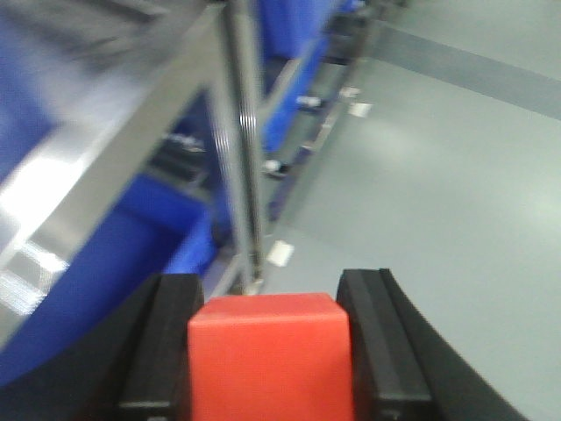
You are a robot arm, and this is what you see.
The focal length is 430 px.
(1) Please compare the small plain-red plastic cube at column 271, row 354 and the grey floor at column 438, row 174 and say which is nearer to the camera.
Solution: The small plain-red plastic cube.
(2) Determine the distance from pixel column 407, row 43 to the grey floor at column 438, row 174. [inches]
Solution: 24 inches.
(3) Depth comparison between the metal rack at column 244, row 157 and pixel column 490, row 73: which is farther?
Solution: Pixel column 490, row 73.
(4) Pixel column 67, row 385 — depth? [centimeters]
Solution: 7 centimeters.
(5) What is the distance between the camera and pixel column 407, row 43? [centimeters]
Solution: 165 centimeters.
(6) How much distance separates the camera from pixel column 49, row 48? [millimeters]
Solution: 436 millimeters.
